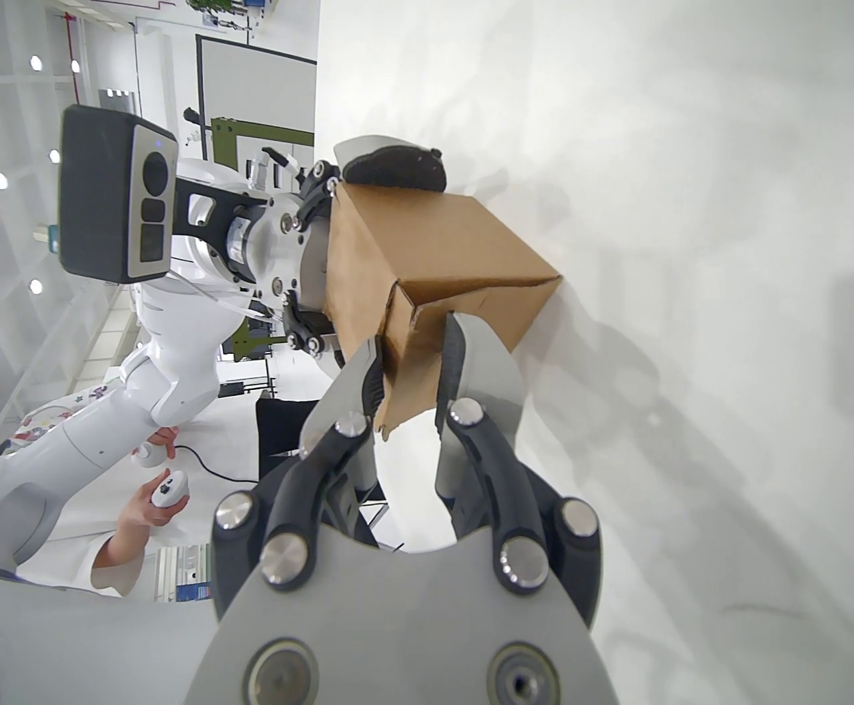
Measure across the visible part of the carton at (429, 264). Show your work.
Physical span ~ 10.2 cm
Edges: (335, 331), (496, 218)
Span in pixels = sqrt((496 - 335)**2 + (331 - 218)**2) = 197 px
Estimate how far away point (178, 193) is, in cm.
17.2
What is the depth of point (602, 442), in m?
0.13
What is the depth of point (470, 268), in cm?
12.2
